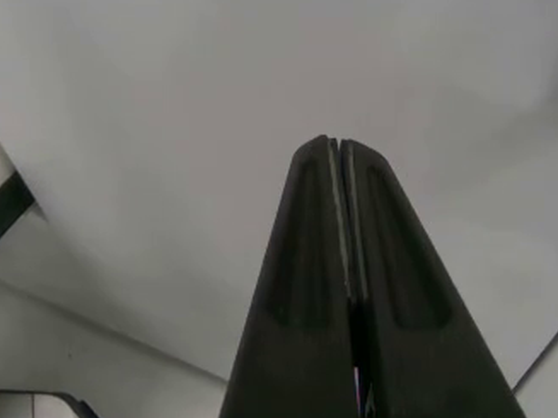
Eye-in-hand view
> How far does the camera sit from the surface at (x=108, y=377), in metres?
0.701 metres
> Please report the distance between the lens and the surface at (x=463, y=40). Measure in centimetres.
17.9 centimetres
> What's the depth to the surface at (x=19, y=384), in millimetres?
705 millimetres
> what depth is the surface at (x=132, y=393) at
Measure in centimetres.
68.9 centimetres
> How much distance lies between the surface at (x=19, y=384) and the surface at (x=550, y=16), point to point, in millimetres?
725 millimetres
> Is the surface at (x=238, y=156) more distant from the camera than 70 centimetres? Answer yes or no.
no
